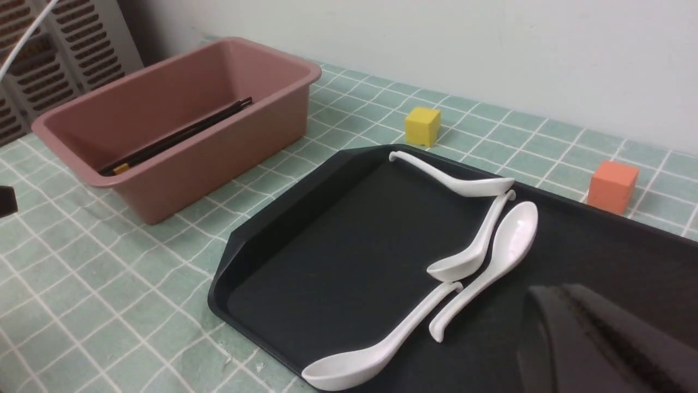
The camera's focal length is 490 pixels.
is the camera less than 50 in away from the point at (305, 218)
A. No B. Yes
B

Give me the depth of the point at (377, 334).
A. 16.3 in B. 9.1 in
A

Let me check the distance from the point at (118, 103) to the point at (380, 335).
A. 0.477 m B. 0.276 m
A

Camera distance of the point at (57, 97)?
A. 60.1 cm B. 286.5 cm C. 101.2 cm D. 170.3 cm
C

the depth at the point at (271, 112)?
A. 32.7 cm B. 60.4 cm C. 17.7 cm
B

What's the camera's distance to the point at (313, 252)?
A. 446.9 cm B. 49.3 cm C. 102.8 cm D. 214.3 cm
B

